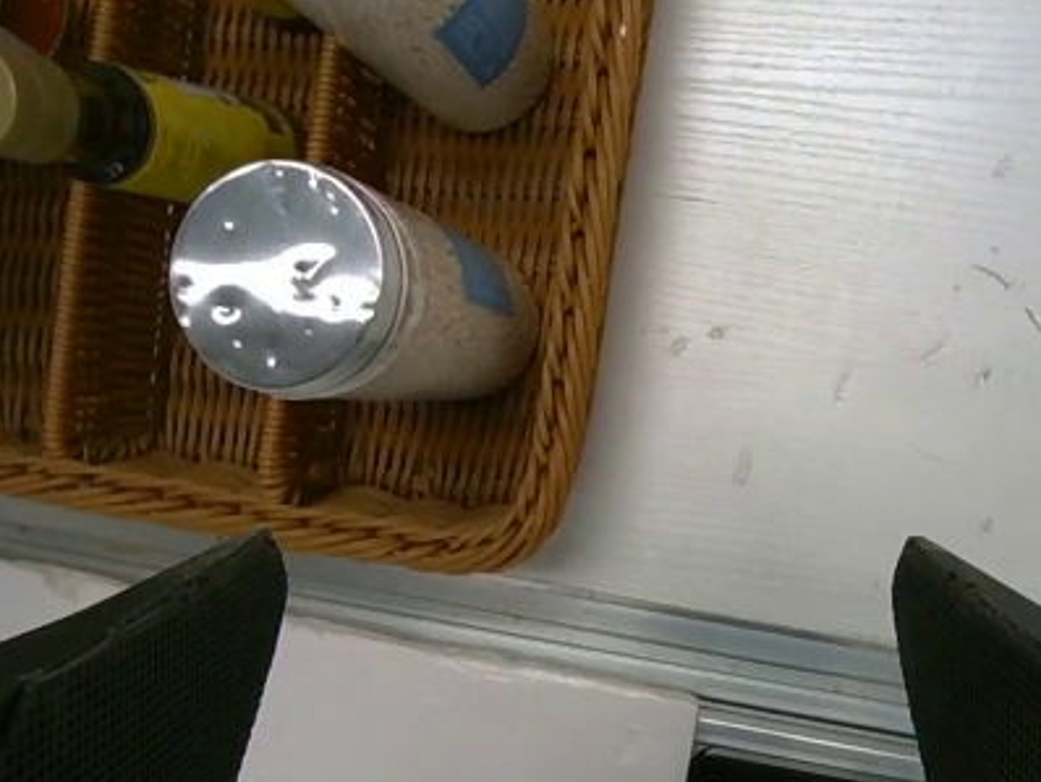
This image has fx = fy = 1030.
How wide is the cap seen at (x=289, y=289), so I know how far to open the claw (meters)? My estimate is 0.058 m.
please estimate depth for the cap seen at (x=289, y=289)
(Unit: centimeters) About 24.4 cm.
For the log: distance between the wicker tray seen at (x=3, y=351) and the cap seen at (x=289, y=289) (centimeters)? I'd say 25.7 cm.
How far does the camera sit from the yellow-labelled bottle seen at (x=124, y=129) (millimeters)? It's about 297 mm away.
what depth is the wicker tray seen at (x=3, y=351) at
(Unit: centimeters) 42.6 cm, roughly.
